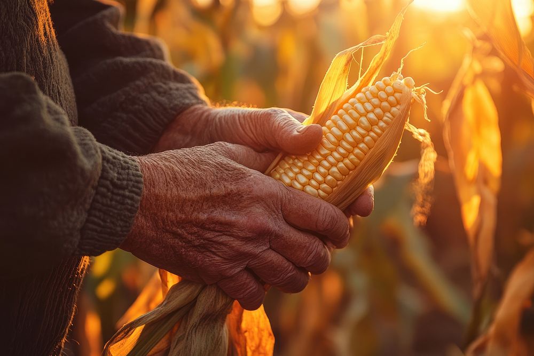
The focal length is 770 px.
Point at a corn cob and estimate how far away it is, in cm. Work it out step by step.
Pixel: (350, 138)
Edges: (293, 187), (413, 80)
Span in the image = √((413 − 293)² + (187 − 80)²) = 161 px
Physical span ≈ 12.6 cm
Distance from the camera = focal length × physical span ÷ span in the image = 770 × 12.6 ÷ 161 = 60.3 cm
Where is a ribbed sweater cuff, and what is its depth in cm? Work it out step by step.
Pixel: (112, 203)
Edges: (96, 254), (126, 155)
Span in the image = √((126 − 96)² + (254 − 155)²) = 103 px
Physical span ≈ 6.9 cm
Distance from the camera = focal length × physical span ÷ span in the image = 770 × 6.9 ÷ 103 = 51.6 cm
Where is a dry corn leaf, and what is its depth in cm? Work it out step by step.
Pixel: (475, 160)
Edges: (469, 54), (479, 295)
Span in the image = √((479 − 469)² + (295 − 54)²) = 241 px
Physical span ≈ 24.8 cm
Distance from the camera = focal length × physical span ÷ span in the image = 770 × 24.8 ÷ 241 = 79.2 cm
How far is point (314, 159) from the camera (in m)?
0.604
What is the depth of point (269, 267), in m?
0.583
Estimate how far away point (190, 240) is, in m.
0.563
